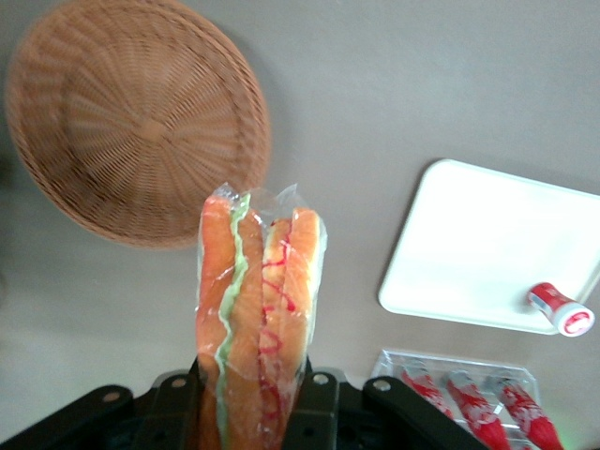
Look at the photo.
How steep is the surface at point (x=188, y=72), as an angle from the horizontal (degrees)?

5°.

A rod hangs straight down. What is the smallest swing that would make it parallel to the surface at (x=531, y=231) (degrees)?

89°.

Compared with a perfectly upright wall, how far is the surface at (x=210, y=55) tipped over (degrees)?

30°.

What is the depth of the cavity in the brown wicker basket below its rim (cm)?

4.2 centimeters.

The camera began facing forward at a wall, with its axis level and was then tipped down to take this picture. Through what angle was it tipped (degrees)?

67°.

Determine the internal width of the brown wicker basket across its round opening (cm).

27.5 centimeters.

